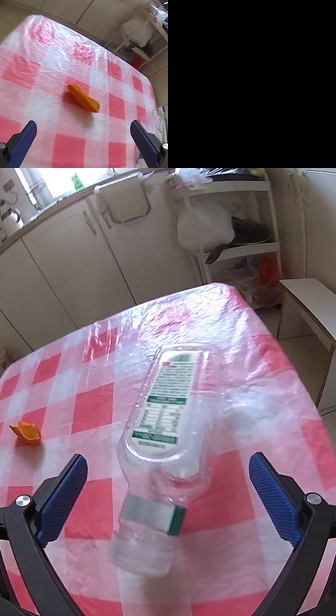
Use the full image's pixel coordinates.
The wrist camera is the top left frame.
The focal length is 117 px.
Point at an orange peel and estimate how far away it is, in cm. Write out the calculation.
Position in the image: (84, 100)
Endpoints: (66, 86), (98, 111)
Size in pixels = sqrt((98 - 66)^2 + (111 - 86)^2) = 41 px
Real size ≈ 7.2 cm
Depth = focal length * real size / size in pixels = 117 * 7.2 / 41 = 20.5 cm
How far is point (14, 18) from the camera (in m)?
0.734
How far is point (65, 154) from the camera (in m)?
0.156
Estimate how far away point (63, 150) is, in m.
0.158
